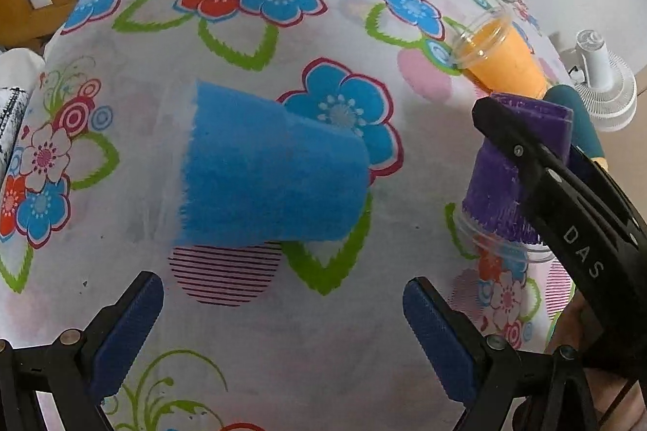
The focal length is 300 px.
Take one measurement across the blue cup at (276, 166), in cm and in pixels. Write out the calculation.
Actual size ≈ 5.1 cm
Edges: (263, 242), (287, 109)
Size in the image = √((287 − 263)² + (242 − 109)²) = 135 px
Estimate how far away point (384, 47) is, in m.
0.211
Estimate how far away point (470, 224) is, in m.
0.174
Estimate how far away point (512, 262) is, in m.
0.171
